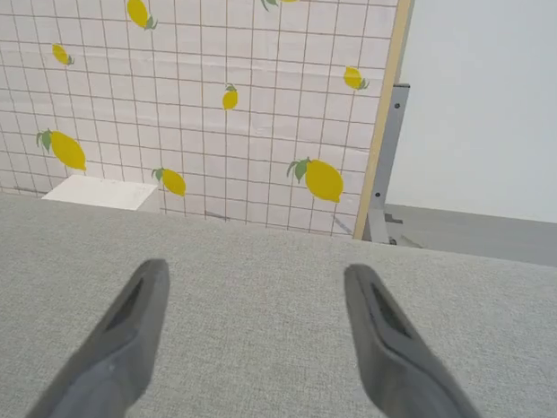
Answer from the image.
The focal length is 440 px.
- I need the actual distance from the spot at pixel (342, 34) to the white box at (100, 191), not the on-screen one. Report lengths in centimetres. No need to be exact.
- About 60 cm.
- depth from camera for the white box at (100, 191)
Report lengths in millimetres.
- It's roughly 978 mm from the lens.
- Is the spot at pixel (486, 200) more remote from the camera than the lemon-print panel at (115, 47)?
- yes
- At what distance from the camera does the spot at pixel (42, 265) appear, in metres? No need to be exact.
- Maybe 0.36 m.
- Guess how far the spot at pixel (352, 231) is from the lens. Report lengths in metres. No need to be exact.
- Maybe 0.99 m.
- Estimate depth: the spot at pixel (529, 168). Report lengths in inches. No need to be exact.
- I'd estimate 42 in.
